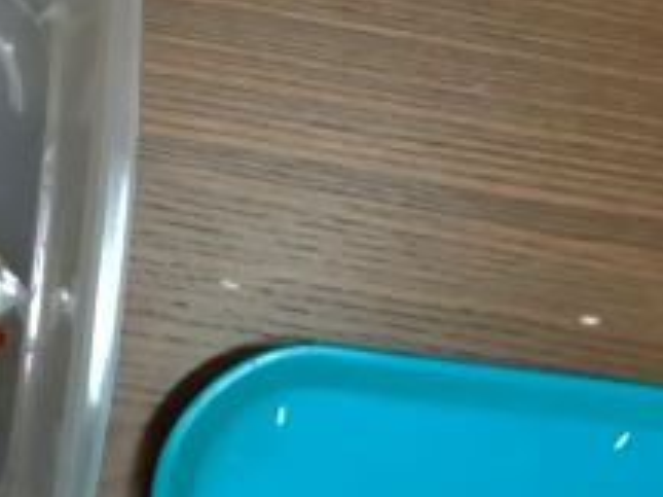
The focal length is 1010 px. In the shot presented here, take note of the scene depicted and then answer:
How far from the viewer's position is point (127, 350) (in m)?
0.299

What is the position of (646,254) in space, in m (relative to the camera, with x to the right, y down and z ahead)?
(0.100, 0.003, 0.352)

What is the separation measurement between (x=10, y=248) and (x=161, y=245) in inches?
1.80

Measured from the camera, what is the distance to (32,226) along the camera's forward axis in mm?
290

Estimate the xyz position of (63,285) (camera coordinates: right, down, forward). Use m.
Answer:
(-0.080, 0.011, 0.290)

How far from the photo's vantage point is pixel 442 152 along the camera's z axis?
333 mm

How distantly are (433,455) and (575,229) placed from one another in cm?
8.7

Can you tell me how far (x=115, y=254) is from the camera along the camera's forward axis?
197 millimetres

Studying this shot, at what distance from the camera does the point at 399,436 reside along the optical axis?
0.321 meters

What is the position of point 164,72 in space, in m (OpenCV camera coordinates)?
(-0.051, -0.053, 0.307)

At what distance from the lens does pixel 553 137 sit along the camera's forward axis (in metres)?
0.344

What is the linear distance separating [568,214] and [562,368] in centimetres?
5.0

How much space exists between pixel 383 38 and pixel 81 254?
15.5cm

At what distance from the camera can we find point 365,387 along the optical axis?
12.38 inches

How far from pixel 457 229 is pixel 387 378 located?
54 mm

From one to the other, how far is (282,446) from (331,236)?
0.067 meters

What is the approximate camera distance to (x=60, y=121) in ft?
0.964

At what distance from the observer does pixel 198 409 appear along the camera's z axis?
0.291 m
